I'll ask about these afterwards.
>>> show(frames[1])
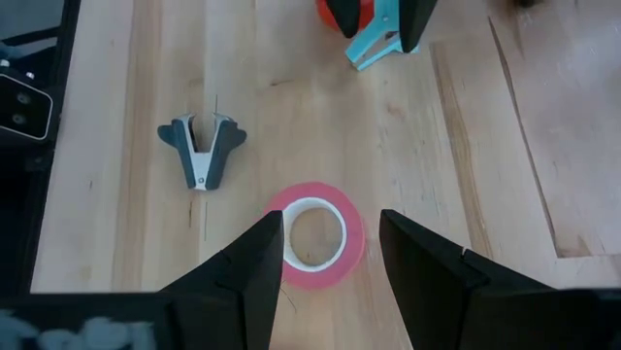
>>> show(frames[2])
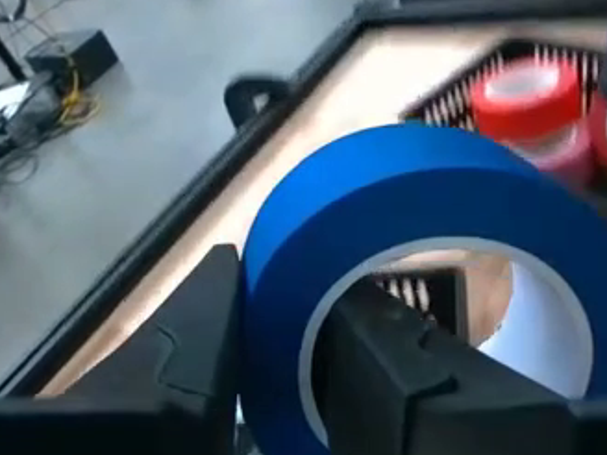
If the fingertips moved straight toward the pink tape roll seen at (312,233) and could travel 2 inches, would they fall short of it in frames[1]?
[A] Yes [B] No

A

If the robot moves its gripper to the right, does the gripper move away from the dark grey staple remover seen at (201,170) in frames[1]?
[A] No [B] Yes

B

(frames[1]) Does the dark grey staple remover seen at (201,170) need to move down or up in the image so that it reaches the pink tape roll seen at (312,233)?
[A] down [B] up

A

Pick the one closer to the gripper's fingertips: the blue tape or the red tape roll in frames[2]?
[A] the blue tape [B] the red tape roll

A

